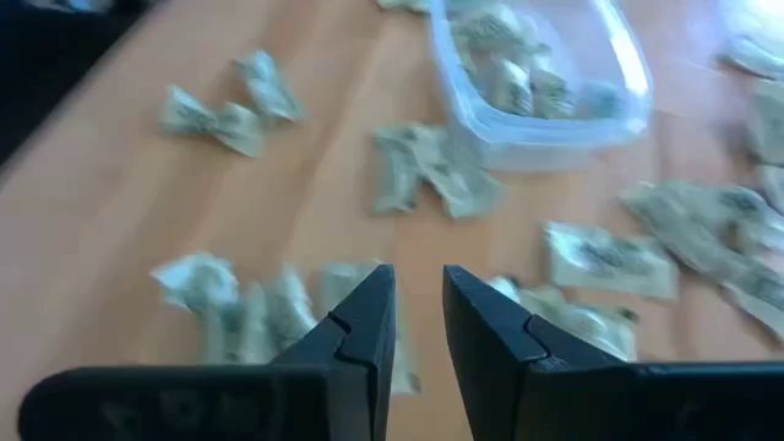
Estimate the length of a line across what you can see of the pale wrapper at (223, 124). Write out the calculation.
Real size ≈ 5.2 cm
Endpoints: (163, 107), (263, 136)
Apparent size = √((263 - 163)² + (136 - 107)²) = 104 px
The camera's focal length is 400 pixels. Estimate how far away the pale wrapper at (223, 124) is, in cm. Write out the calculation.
Distance from the camera = focal length × real size / apparent size = 400 × 5.2 / 104 = 20.0 cm
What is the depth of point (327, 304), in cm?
17.0
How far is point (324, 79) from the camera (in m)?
0.23
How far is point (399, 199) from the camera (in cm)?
19.3
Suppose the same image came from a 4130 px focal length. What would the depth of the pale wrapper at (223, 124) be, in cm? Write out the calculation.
Distance from the camera = focal length × real size / apparent size = 4130 × 5.2 / 104 = 206.5 cm
